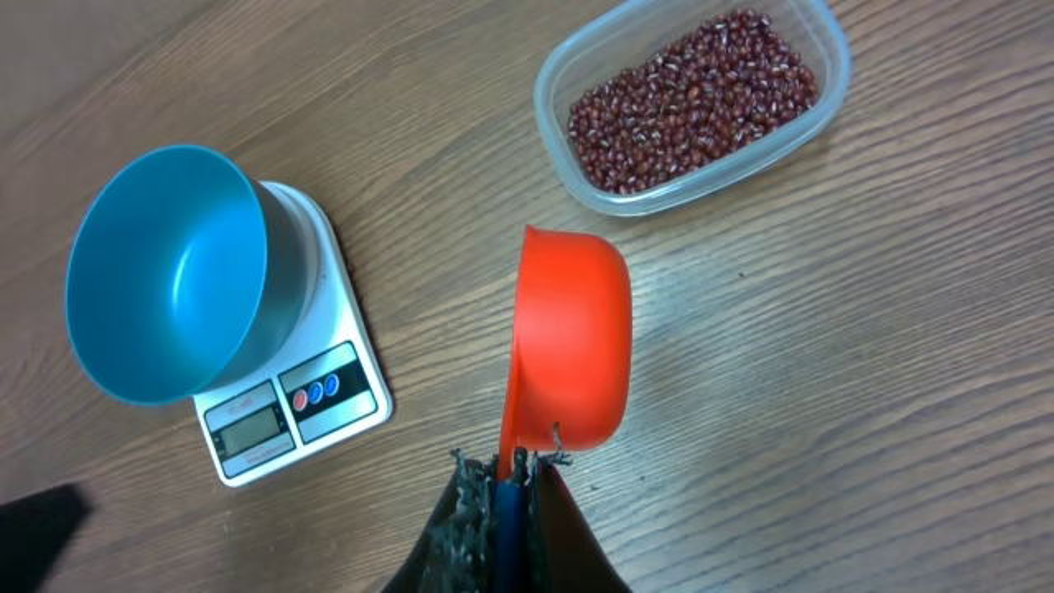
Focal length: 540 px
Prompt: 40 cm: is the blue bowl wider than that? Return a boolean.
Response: false

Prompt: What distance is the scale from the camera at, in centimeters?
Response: 38.6 cm.

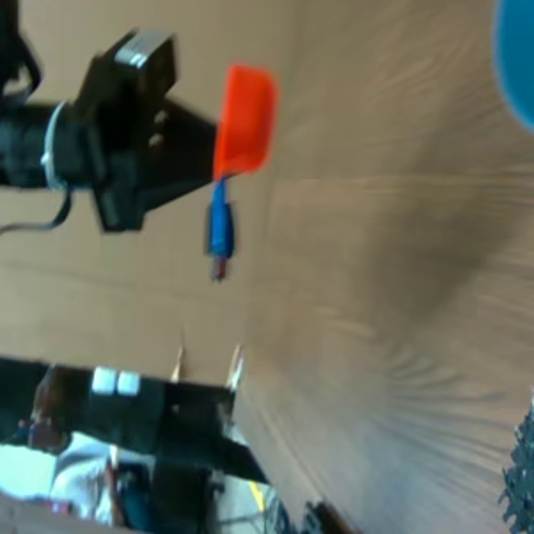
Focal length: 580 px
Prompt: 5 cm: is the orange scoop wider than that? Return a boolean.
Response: false

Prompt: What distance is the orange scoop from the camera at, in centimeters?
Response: 31.8 cm.

